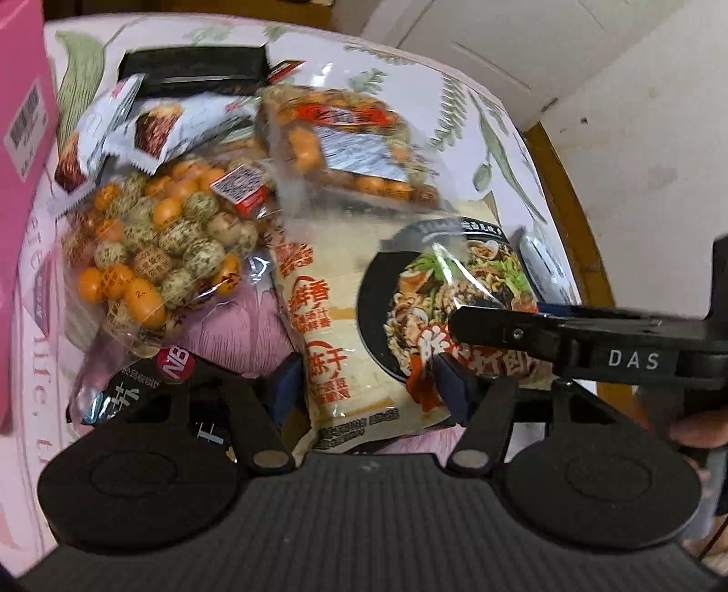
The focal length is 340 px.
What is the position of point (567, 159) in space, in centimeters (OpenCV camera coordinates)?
(93.4, -57.4, 132.4)

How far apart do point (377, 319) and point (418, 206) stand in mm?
57

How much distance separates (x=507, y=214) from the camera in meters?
0.29

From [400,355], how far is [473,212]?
0.378 feet

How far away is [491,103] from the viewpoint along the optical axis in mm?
412

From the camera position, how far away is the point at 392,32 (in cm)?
94.4

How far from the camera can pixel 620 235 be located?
1.12 metres

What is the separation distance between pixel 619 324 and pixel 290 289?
0.15 m

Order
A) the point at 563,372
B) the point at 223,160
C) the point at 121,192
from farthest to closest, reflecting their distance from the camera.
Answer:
the point at 223,160 > the point at 121,192 > the point at 563,372

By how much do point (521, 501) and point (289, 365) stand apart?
105mm

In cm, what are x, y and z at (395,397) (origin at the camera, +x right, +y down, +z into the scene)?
(1.2, 5.1, 14.3)

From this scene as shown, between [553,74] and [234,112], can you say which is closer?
[234,112]

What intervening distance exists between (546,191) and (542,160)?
0.560 feet

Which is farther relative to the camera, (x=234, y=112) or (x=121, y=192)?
(x=234, y=112)

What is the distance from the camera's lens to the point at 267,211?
0.15 m

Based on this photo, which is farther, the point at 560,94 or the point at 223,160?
the point at 560,94

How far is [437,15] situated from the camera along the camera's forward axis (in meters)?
0.88

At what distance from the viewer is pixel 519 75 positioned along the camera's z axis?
115.2 centimetres

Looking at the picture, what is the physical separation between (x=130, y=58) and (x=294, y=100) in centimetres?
14.5

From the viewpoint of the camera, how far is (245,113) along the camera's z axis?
19.9 cm

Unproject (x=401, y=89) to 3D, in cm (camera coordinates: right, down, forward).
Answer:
(3.2, -18.8, 29.6)

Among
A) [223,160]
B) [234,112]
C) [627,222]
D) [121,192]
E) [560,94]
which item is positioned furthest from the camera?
[560,94]

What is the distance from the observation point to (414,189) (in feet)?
0.52
